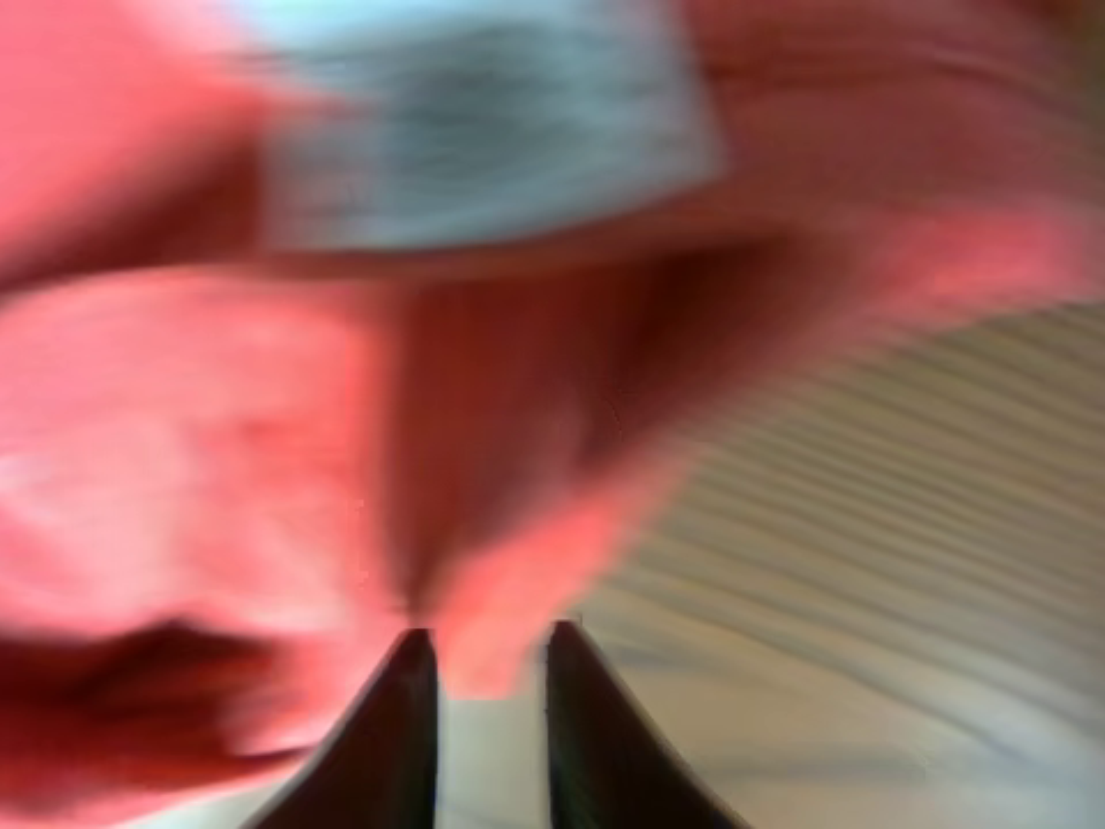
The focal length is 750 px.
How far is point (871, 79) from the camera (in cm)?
11.6
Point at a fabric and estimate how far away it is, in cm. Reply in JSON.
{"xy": [162, 452], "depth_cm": 14.4}
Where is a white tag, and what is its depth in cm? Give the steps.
Pixel: (521, 125)
Edges: (302, 124), (710, 124)
Span in pixels = 710 - 302 = 408 px
Actual span ≈ 6.5 cm
Distance = focal length × actual span / span in pixels = 750 × 6.5 / 408 = 11.9 cm
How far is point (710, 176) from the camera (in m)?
0.122
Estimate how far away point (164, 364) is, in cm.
13.7
